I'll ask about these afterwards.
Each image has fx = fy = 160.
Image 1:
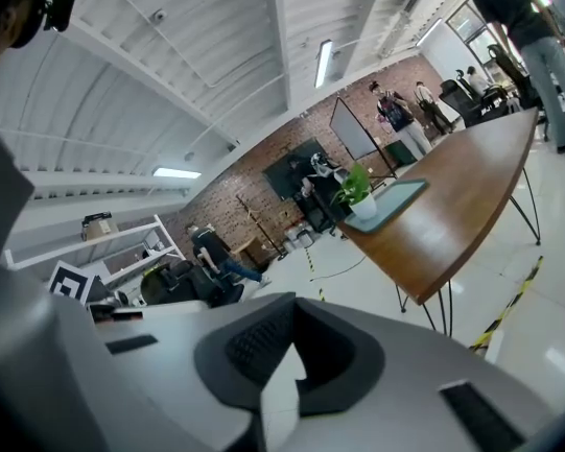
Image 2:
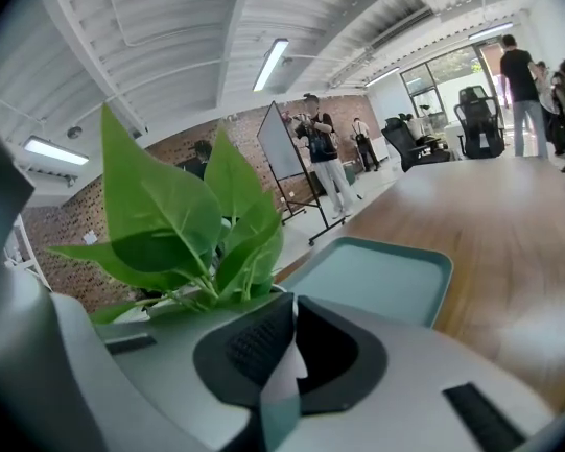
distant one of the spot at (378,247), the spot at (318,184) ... the spot at (318,184)
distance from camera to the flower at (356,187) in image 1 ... 0.5 m
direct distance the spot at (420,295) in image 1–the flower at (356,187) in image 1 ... 0.4 m
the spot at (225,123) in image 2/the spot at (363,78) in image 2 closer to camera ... the spot at (225,123) in image 2
